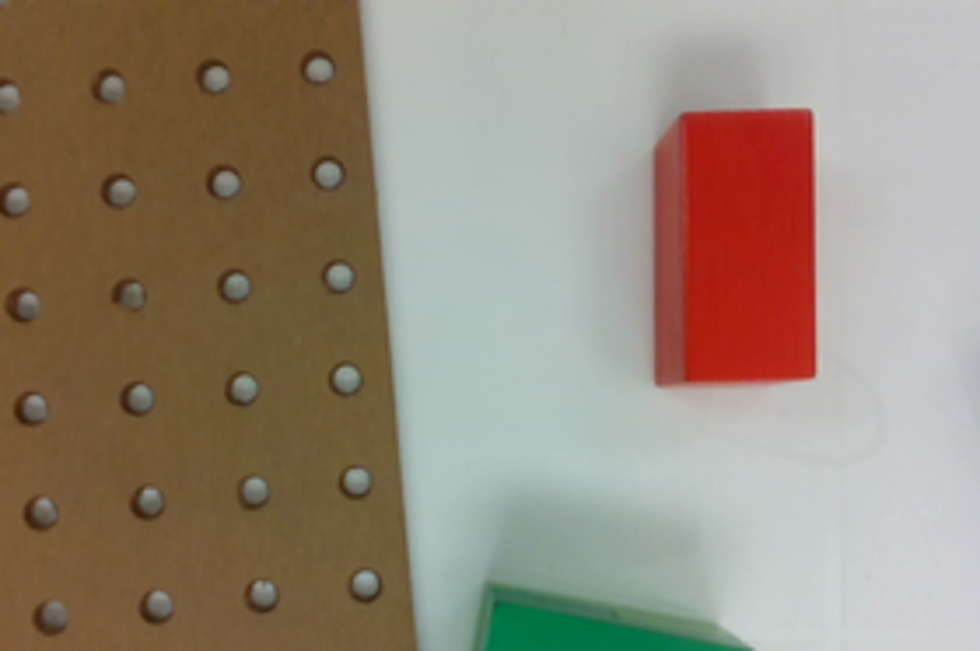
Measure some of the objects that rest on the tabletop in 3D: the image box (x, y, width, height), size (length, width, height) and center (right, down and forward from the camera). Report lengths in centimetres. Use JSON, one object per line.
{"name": "red rectangular block", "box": [654, 112, 162, 273], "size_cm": [5.7, 3.0, 2.8], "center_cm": [5.3, -1.5, 25.0]}

